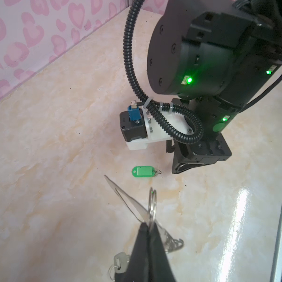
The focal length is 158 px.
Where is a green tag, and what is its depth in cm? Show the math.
Location: (144, 171)
Endpoints: (131, 172), (159, 171)
Span in the image = √((159 − 131)² + (172 − 171)²) = 28 px
Physical span ≈ 5.9 cm
Depth = focal length × physical span / span in the image = 158 × 5.9 / 28 = 33.3 cm
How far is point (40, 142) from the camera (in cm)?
37.2
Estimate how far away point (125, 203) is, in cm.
29.9
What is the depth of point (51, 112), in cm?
41.5
